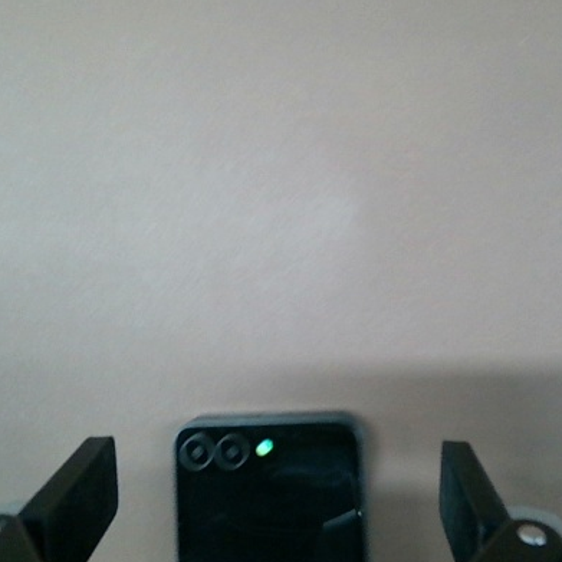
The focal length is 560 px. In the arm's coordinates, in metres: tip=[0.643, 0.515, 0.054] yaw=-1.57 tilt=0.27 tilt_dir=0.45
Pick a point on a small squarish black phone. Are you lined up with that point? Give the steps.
Small squarish black phone: pixel (270, 509)
Going straight down, the gripper lands at: (306, 423)
Gap right in the image ≈ -0.014 m
Gap up in the image ≈ -0.033 m
Image right, in the arm's axes = (cos(yaw), sin(yaw)) = (cos(-1.57), sin(-1.57)) = (0.001, -1.000)
Image up, in the arm's axes = (-sin(yaw), cos(yaw)) = (1.000, 0.001)
Move = gap right · image right + gap up · image up = -0.014 · (0.001, -1.000) + (-0.033) · (1.000, 0.001) = (-0.033, 0.014) m
Goal = tip + move = (0.643, 0.515) + (-0.033, 0.014) = (0.610, 0.529) m
Distance to move = √((-0.033)² + 0.014²) = 0.036 m
Lined up (within 0.02 m)? 0.036 ≥ 0.02, so no
